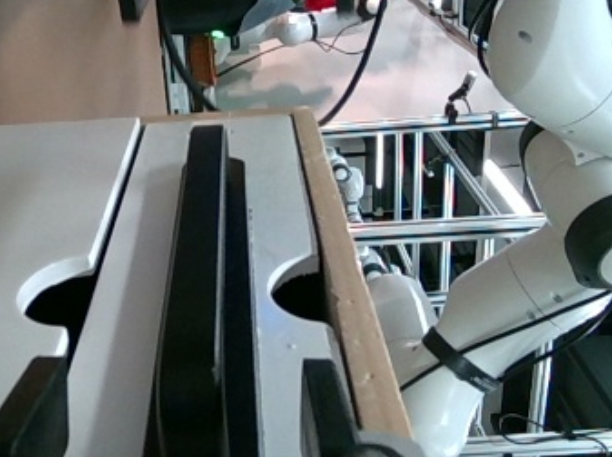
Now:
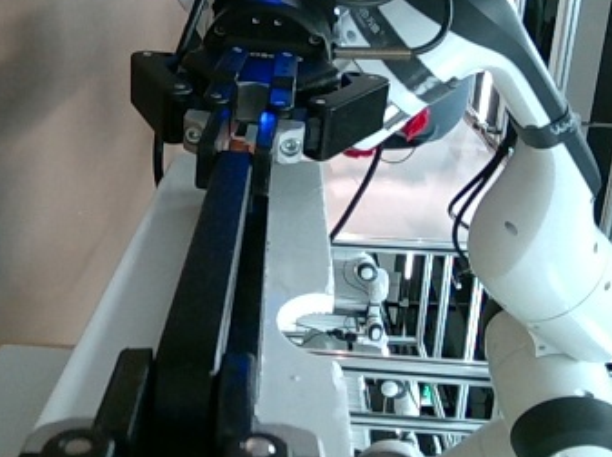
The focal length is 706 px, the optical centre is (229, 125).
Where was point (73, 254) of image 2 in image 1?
[35, 79]
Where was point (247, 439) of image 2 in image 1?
on the gripper
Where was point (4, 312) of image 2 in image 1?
out of view
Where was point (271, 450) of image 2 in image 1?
on the gripper
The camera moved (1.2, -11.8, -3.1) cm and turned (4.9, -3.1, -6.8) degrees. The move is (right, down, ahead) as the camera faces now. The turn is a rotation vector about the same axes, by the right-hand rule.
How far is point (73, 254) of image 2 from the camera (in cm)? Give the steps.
Same point in image 1: (35, 79)
Lens distortion: small
Corrected for the turn = (35, 79) rotated by (-4.9, 3.1, 6.8) degrees = (79, 119)
Parallax in y = 119 - 254 = -135 px
Pixels from centre = 119 - 125 = -6 px
Depth = (focal length * move down - pixels from centre * move ahead) / parallax = (706 * (-11.8) - (-6) * (-3.1)) / (-135) = (-8330.8 - 18.6) / (-135) = -8349.4 / (-135) = 61.8 cm
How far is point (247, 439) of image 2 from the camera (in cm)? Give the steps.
Same point in image 1: it moves with the camera, so can't triangulate
Estimated depth: about 11.9 cm
